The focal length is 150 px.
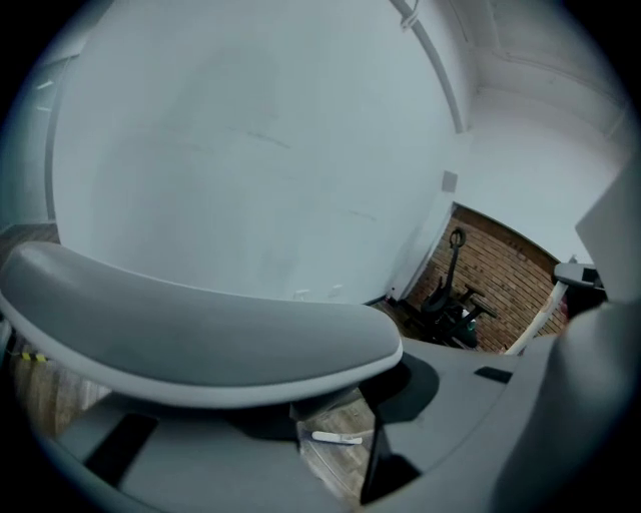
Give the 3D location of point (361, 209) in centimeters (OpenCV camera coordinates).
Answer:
(20.5, -23.6, 75.7)

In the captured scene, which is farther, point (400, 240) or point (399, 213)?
point (400, 240)

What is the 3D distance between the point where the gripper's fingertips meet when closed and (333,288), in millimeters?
887

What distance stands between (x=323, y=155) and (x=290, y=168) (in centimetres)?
13.5

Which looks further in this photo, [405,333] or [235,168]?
[405,333]

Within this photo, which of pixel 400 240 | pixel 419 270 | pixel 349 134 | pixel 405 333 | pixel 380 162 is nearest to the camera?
pixel 349 134

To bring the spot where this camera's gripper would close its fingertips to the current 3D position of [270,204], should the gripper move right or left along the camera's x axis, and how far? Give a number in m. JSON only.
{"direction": "left", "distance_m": 0.179}

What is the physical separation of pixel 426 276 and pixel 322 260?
1607mm

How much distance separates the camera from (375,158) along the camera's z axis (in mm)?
633

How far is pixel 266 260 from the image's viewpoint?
0.582m

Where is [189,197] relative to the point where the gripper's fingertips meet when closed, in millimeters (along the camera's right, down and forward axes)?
(-372, -212, 216)

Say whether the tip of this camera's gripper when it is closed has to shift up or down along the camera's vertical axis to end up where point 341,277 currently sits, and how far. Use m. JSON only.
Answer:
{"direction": "down", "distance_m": 0.089}

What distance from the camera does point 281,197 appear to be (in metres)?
0.495

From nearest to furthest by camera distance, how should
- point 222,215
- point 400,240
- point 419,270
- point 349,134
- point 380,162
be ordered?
point 222,215, point 349,134, point 380,162, point 400,240, point 419,270

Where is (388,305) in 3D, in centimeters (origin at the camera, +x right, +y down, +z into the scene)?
(84.9, 64.1, 179.7)

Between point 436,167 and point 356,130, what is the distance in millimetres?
1068

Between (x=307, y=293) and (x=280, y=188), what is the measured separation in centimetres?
57.8

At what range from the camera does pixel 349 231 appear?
79.1 centimetres

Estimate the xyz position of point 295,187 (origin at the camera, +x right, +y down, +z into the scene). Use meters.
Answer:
(-0.090, -0.237, 0.504)

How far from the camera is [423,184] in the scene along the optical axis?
103.9 centimetres

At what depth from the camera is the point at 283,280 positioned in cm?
68.9

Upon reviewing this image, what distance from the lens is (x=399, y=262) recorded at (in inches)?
59.70

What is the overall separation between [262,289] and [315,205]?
42.6cm

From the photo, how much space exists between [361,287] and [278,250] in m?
0.863

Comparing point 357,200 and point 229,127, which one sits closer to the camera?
point 229,127

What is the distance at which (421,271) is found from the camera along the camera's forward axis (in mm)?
1689

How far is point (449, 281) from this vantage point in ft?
3.460
